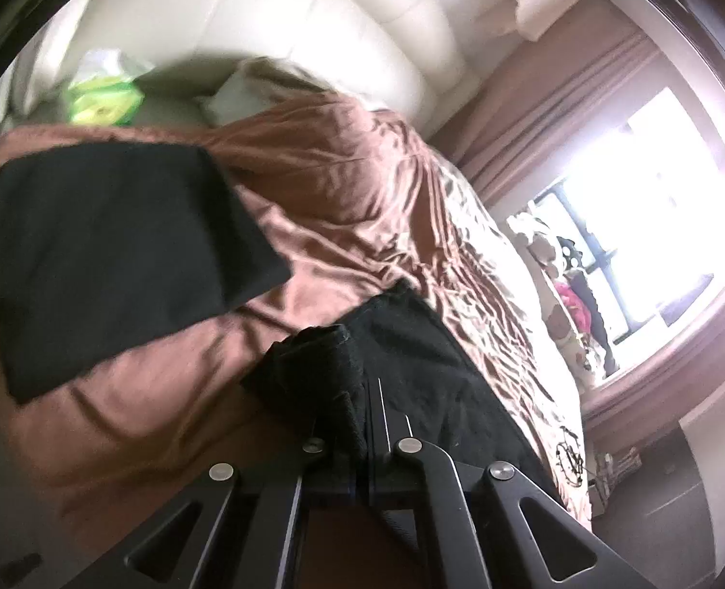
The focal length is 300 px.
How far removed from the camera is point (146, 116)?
1.077 feet

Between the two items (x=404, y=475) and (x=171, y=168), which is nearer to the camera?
(x=404, y=475)

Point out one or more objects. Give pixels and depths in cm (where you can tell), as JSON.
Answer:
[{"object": "green pack", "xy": [105, 94]}, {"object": "cream headboard", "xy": [306, 32]}, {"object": "folded black garment", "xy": [114, 263], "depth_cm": 16.6}, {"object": "black pants", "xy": [404, 359], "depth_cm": 43.3}, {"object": "brown bedspread", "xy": [330, 190], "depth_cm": 43.9}]

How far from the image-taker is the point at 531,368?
0.838 meters

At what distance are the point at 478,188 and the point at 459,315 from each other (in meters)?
0.996

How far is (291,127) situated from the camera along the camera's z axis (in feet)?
1.303

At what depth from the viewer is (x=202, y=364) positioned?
22.5cm

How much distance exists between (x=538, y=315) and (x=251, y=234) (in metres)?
1.215

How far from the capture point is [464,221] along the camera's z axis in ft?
3.300

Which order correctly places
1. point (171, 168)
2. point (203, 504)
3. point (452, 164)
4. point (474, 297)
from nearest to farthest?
point (203, 504) → point (171, 168) → point (474, 297) → point (452, 164)

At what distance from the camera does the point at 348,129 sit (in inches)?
17.27

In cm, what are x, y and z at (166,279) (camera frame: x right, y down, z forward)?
(-15.9, -1.4, 20.3)

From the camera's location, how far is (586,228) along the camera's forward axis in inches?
71.14

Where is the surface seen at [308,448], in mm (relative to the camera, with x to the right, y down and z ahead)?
(-15, 44, 76)

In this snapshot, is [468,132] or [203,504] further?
[468,132]

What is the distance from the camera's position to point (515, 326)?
34.84 inches

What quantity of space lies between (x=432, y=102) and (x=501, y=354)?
1.201 meters

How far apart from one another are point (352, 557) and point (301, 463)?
0.227 meters
